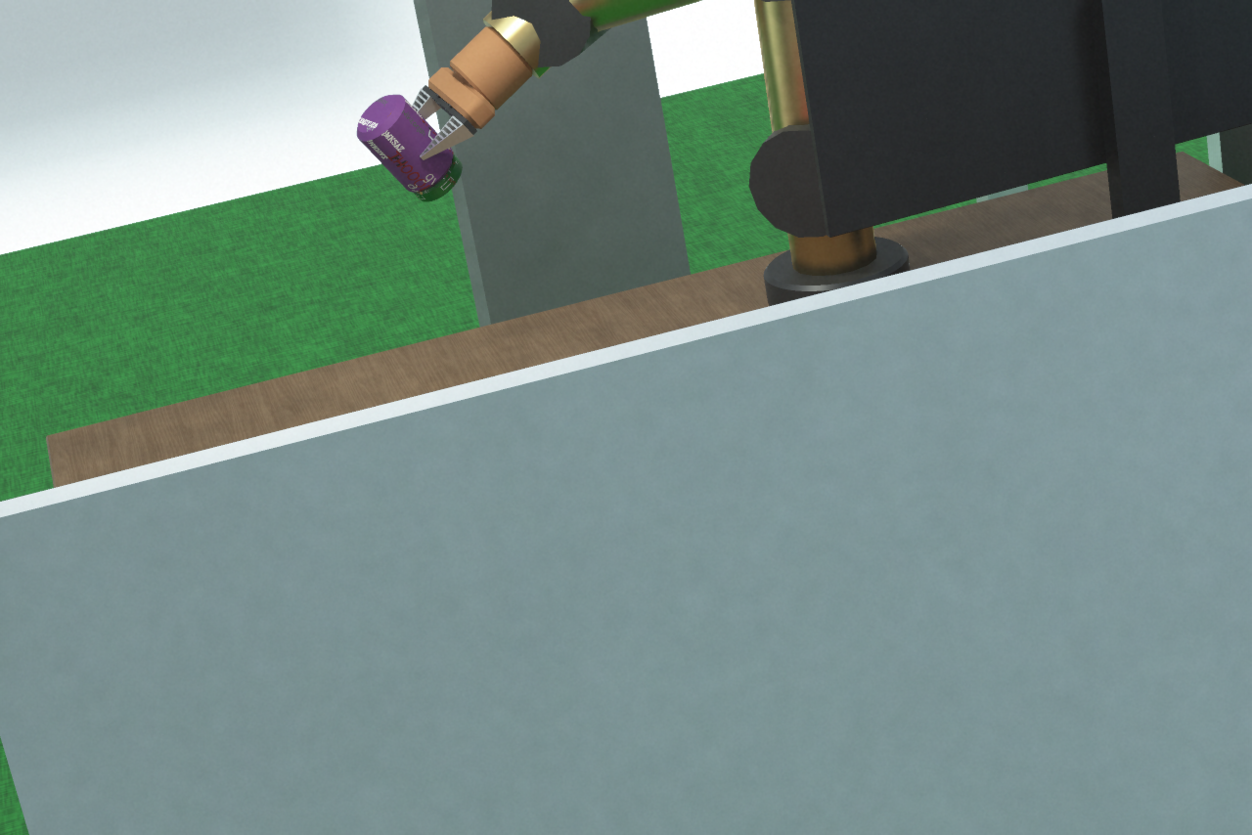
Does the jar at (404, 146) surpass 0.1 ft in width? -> yes
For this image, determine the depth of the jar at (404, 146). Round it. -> 9 ft
